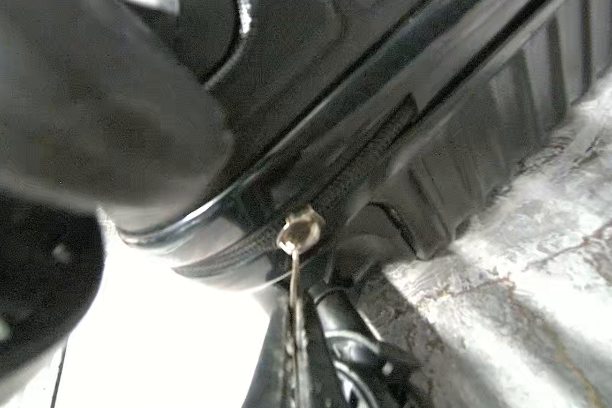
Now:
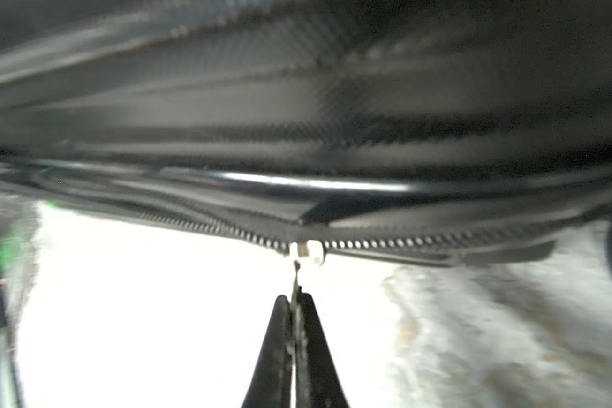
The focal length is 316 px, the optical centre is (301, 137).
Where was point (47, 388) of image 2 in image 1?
[79, 366]
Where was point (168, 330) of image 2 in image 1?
[161, 341]
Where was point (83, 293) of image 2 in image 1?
[122, 297]
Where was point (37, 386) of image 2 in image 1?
[75, 362]
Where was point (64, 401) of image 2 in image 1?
[85, 379]
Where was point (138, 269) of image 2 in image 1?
[159, 287]
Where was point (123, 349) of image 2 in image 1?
[130, 348]
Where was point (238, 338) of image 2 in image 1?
[201, 361]
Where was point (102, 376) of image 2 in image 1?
[111, 366]
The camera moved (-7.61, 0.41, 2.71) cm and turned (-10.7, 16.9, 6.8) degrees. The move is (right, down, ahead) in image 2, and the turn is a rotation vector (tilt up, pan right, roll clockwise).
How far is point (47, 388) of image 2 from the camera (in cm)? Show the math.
Same point in image 1: (79, 366)
Lens distortion: small, but non-square pixels can throw off triangulation
Depth ≈ 21.6 cm
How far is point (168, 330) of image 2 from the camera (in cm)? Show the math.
Same point in image 1: (161, 341)
Lens distortion: small, but non-square pixels can throw off triangulation
Depth ≈ 19.6 cm
